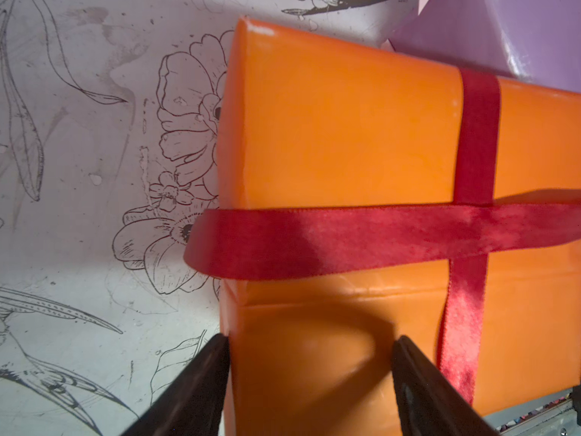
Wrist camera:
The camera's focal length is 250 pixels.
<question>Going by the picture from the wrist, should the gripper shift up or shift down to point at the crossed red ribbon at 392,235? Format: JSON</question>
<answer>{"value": "up"}</answer>
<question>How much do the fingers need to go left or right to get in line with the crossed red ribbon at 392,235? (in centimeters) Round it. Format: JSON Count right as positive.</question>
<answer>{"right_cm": 3}</answer>
